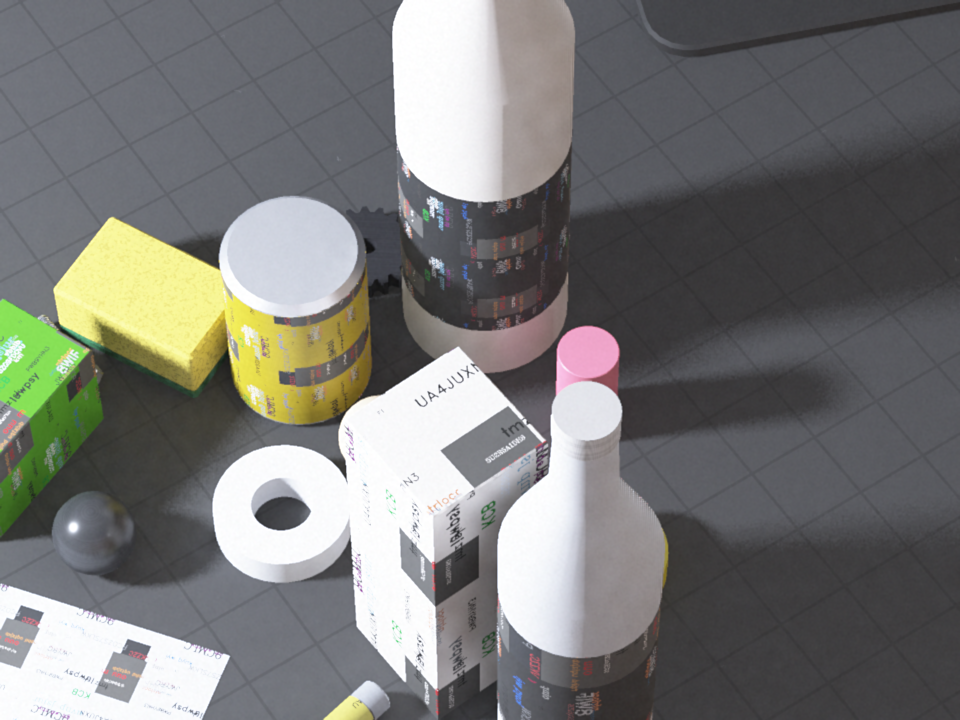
Please determine how far apart the ball @ (94, 533) and the box @ (436, 523) are. Answer in a sentence. The ball @ (94, 533) and the box @ (436, 523) sit about 25 centimetres from each other.
Please determine how far apart the surface at (686, 163) and the can @ (296, 309) are. Answer in a sentence. The surface at (686, 163) and the can @ (296, 309) sit about 29 centimetres from each other.
Please determine how far apart the surface at (370, 588) and the surface at (635, 213) are. Answer in a sentence. The surface at (370, 588) and the surface at (635, 213) sit about 31 centimetres from each other.
Please determine how far apart the surface at (358, 406) and the surface at (28, 406) are. Answer in a sentence. The surface at (358, 406) and the surface at (28, 406) sit about 17 centimetres from each other.
Please determine how far apart the surface at (271, 192) and the surface at (38, 432) are. Answer in a sentence. The surface at (271, 192) and the surface at (38, 432) sit about 22 centimetres from each other.
the depth at the ball @ (94, 533)? Tell me briefly. The camera depth at the ball @ (94, 533) is 185 centimetres.
I'd like the distance from the camera to the can @ (296, 309). Answer in a sentence. Relative to the camera, the can @ (296, 309) sits at a depth of 184 centimetres.
